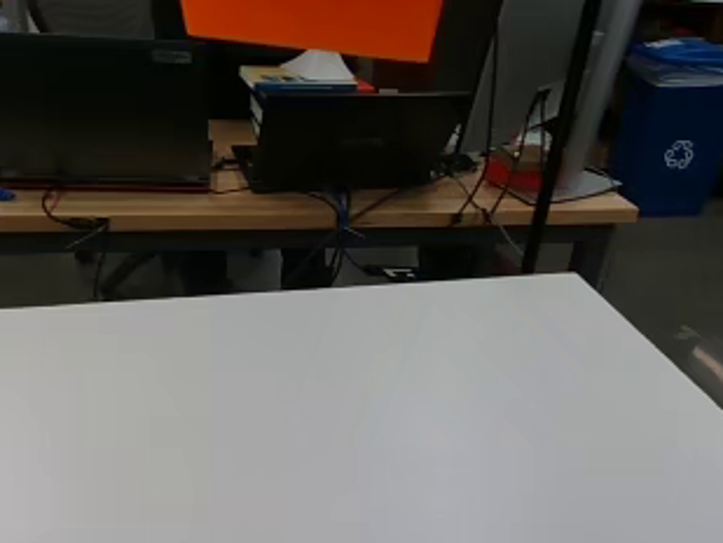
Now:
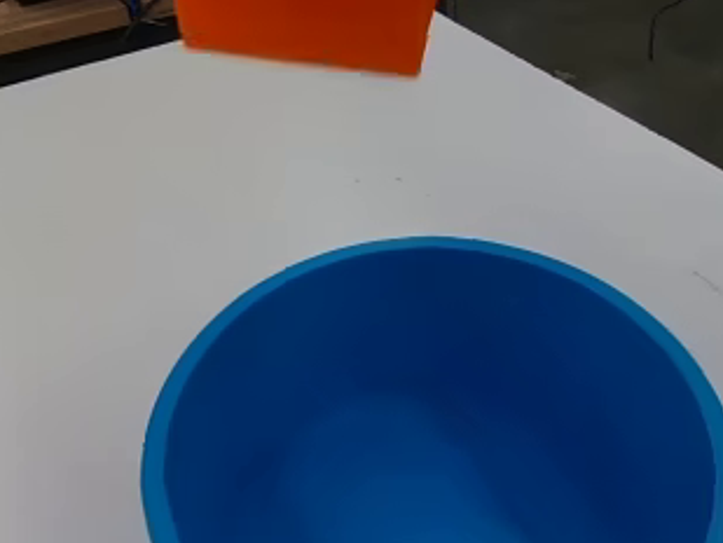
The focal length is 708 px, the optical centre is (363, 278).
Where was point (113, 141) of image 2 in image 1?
[346, 368]
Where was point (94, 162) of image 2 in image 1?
[331, 384]
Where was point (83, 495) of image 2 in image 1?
out of view
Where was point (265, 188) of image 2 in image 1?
[467, 449]
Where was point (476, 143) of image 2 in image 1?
[653, 457]
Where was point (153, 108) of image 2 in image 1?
[379, 345]
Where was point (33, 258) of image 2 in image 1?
[281, 464]
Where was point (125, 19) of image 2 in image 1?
[333, 223]
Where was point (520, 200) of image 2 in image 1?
[691, 527]
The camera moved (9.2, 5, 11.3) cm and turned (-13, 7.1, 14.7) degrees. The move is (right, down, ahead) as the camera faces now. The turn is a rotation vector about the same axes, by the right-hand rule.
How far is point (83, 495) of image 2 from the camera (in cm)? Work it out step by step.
Match in image 1: out of view, so can't triangulate
Depth ≈ 31.2 cm
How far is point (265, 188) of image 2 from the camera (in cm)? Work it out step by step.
Match in image 1: (467, 449)
Lens distortion: small
With the camera's turn undone = (467, 449) rotated by (13, -7.1, -14.7) degrees = (396, 266)
Disparity in x = 396 - 265 = 131 px
Pixels from centre = 396 - 363 = 33 px
Depth = (focal length · move right - pixels from centre · move ahead) / disparity = (708 · 9.2 - 33 · 11.3) / 131 = (6513.6 - 372.9) / 131 = 6140.7 / 131 = 46.9 cm
